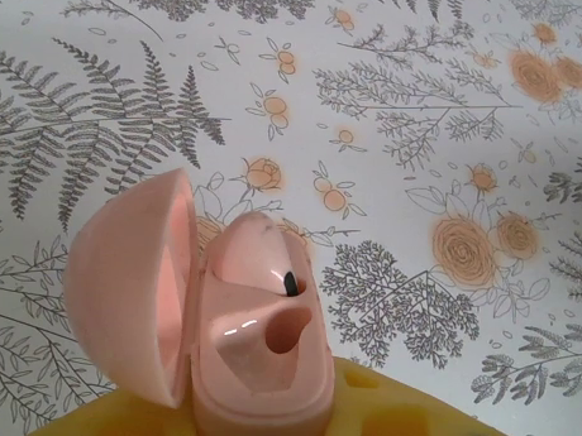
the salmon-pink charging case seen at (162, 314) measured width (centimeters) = 4
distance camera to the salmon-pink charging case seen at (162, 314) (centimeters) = 6
